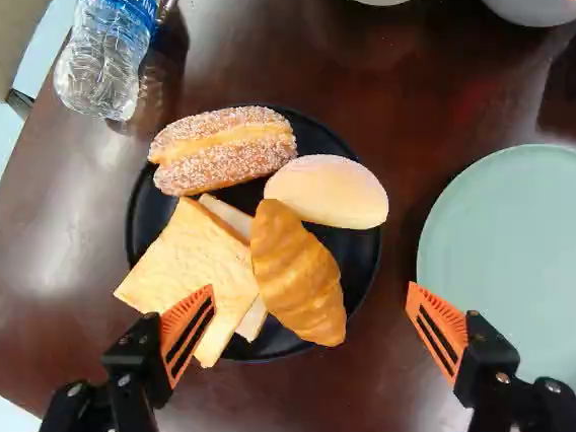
What depth does the camera see the bread near [184, 260] at?
Roughly 22.6 cm.
Need depth of the surface at [66, 419] from the camera.
Roughly 9.0 cm.
Can you tell me which is farther away, the surface at [301, 167] or the surface at [452, 369]?
The surface at [301, 167].
How far do you reckon the bread near [184, 260] is from the surface at [452, 369]?
Roughly 21.4 cm.
